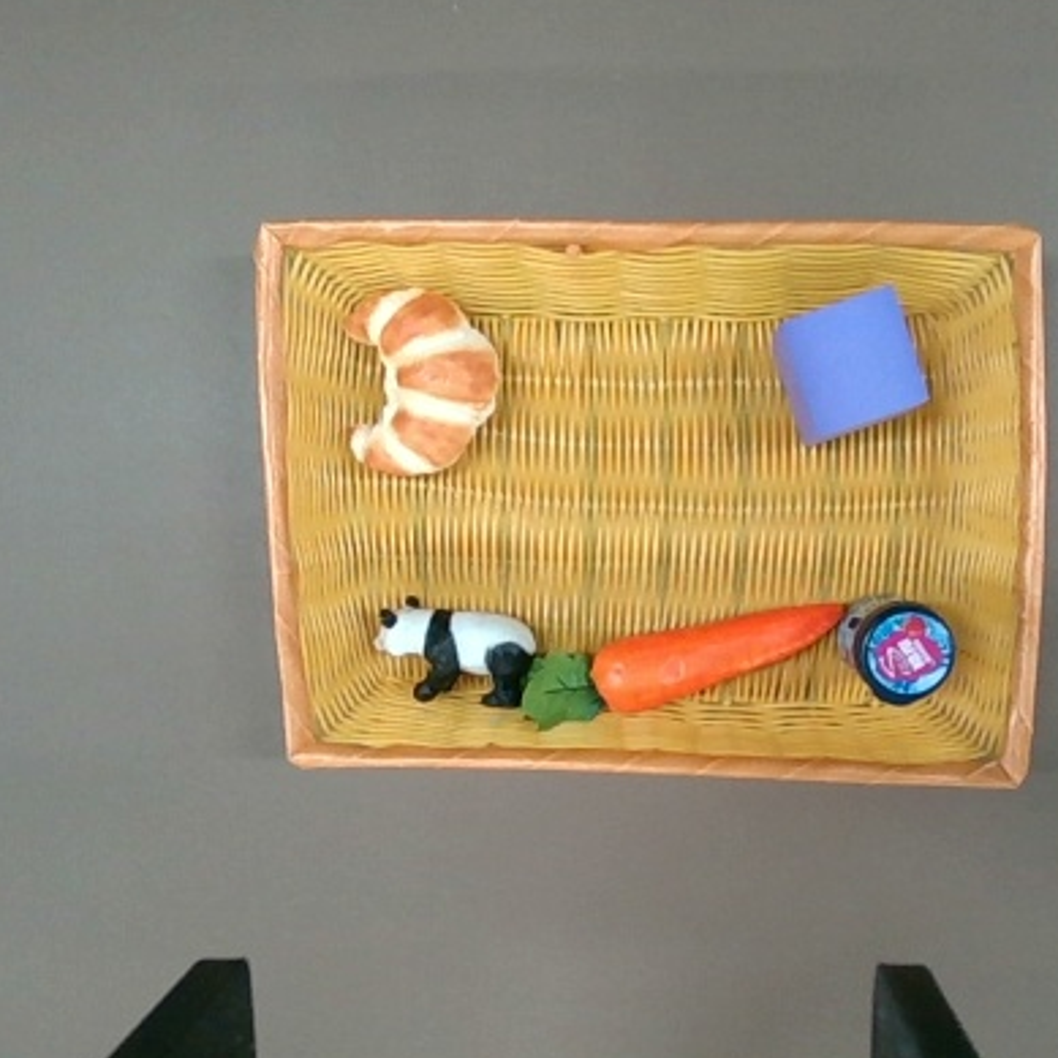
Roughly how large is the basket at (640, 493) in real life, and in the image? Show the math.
Actual size ≈ 39.5 cm
Edge pixels: (269, 500), (1044, 505)
Size in pixels = √((1044 − 269)² + (505 − 500)²) = 775 px
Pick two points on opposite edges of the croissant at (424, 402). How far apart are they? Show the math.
Actual size ≈ 9.3 cm
Edge pixels: (419, 288), (427, 470)
Size in pixels = √((427 − 419)² + (470 − 288)²) = 182 px
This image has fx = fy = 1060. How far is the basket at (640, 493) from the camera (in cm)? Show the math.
Depth = focal length × actual size ÷ size in pixels = 1060 × 39.5 ÷ 775 = 54.0 cm
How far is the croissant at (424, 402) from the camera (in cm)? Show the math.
Depth = focal length × actual size ÷ size in pixels = 1060 × 9.3 ÷ 182 = 54.2 cm
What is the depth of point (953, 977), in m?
0.62
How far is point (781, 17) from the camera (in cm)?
55.8
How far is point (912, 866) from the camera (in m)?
0.61
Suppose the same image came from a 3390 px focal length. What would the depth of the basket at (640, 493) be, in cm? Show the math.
Depth = focal length × actual size ÷ size in pixels = 3390 × 39.5 ÷ 775 = 172.8 cm
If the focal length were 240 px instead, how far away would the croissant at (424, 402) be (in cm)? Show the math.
Depth = focal length × actual size ÷ size in pixels = 240 × 9.3 ÷ 182 = 12.3 cm
